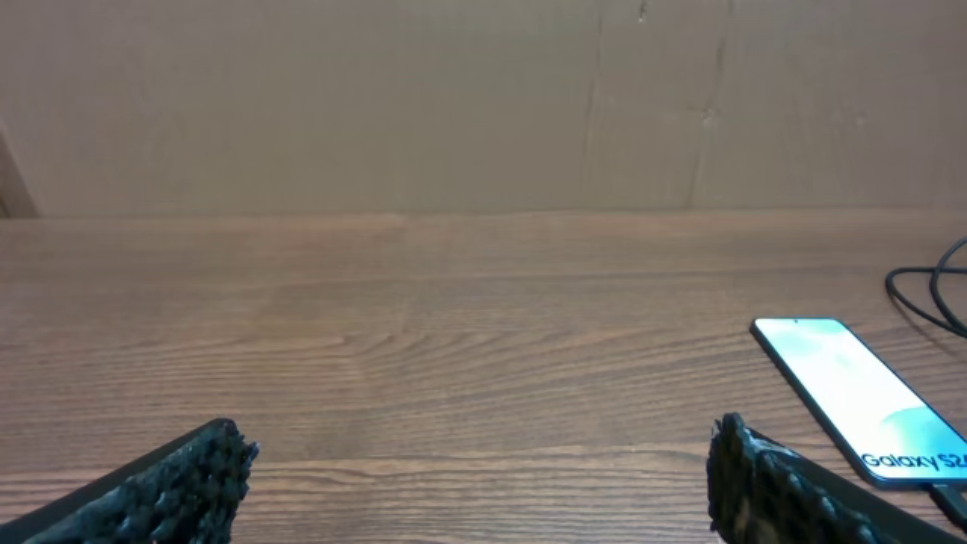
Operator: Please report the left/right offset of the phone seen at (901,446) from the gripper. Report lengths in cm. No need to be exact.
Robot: right: 25
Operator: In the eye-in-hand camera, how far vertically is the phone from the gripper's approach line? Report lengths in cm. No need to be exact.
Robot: down: 15
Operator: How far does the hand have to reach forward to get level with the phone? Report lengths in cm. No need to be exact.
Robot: 15
